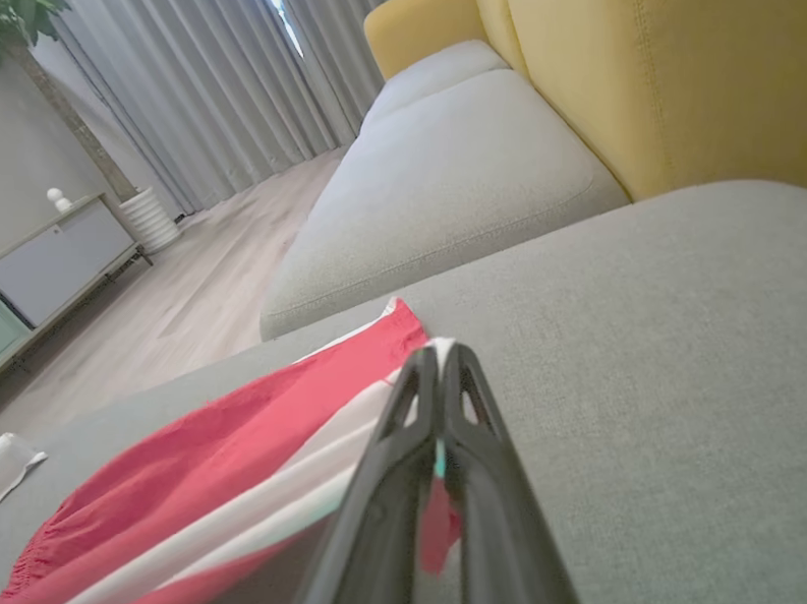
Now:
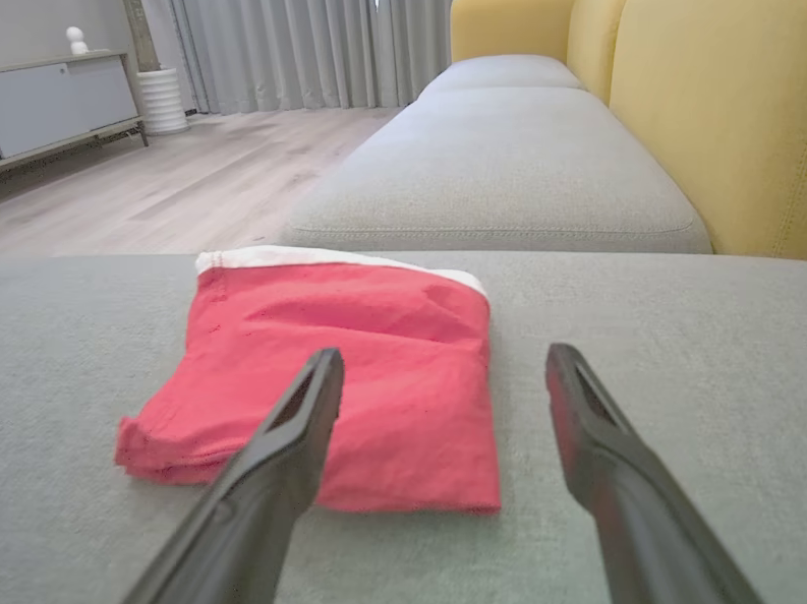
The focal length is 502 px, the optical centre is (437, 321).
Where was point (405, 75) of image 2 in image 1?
[351, 107]
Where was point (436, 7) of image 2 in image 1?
[353, 34]
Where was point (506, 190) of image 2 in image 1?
[426, 215]
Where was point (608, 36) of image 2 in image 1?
[503, 9]
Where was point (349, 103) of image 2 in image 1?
[312, 153]
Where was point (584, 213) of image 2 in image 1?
[495, 210]
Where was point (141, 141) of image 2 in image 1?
[146, 262]
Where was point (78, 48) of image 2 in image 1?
[62, 205]
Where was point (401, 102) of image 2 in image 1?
[357, 132]
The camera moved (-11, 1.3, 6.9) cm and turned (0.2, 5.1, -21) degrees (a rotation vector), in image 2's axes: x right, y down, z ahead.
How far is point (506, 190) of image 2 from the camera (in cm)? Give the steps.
In image 1: (426, 215)
Lens distortion: small
With the camera's turn undone = (426, 215) rotated by (-0.2, -5.1, 21) degrees = (421, 212)
Disparity in x = 421 - 506 = -85 px
Pixels from centre = 421 - 437 = -16 px
Depth = (focal length * move right - pixels from centre * move ahead) / disparity = (502 * (-11) - (-16) * 6.9) / (-85) = (-5522 - (-110.4)) / (-85) = -5411.6 / (-85) = 63.7 cm
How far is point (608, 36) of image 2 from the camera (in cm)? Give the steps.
In image 1: (503, 9)
Lens distortion: small
With the camera's turn undone = (503, 9) rotated by (-0.2, -5.1, 21) degrees = (564, 52)
Disparity in x = 564 - 608 = -44 px
Pixels from centre = 564 - 437 = 127 px
Depth = (focal length * move right - pixels from centre * move ahead) / disparity = (502 * (-11) - 127 * 6.9) / (-44) = (-5522 - 876.3) / (-44) = -6398.3 / (-44) = 145.4 cm
